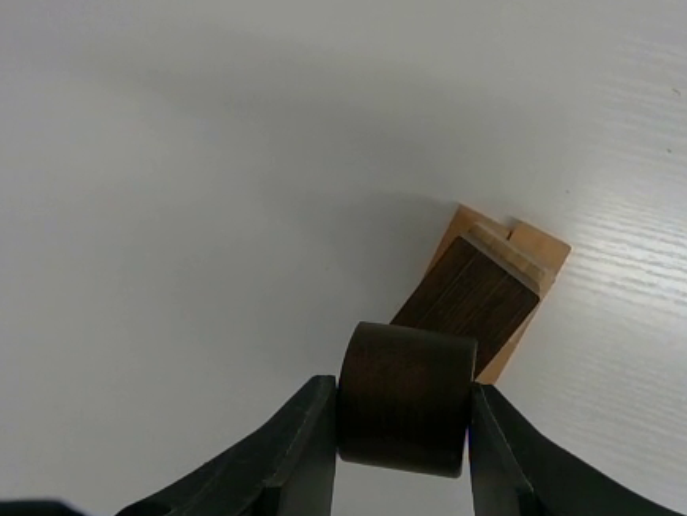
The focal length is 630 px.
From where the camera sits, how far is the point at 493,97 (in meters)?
0.265

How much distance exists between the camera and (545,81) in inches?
10.17

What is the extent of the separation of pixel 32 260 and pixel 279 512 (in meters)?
0.304

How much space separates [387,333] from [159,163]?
0.203 meters

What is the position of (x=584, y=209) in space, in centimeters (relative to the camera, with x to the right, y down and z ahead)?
(10.2, -2.1, 25.7)

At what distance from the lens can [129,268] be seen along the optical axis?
12.74 inches

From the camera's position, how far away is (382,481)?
0.293m

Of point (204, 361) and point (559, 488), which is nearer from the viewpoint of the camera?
point (559, 488)

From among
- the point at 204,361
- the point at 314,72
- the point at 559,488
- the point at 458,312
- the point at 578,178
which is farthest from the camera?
the point at 204,361

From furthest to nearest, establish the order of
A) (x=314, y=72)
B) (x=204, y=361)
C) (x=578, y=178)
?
(x=204, y=361), (x=314, y=72), (x=578, y=178)

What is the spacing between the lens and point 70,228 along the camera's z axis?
0.332 m

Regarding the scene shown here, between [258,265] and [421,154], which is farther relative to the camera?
[258,265]

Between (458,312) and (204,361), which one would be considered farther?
(204,361)

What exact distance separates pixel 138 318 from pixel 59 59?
0.132m

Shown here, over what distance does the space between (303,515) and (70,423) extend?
0.286 metres

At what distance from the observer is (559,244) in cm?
25.3

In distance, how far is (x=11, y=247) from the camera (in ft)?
1.125

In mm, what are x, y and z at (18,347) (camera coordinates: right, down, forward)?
(-173, 48, 347)

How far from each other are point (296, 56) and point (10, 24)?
0.494 feet

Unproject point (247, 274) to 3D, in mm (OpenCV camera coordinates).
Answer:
(-45, 8, 305)

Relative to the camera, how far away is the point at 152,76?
311 millimetres

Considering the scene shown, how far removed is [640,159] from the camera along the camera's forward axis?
0.817ft

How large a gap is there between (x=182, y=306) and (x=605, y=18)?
0.232 m
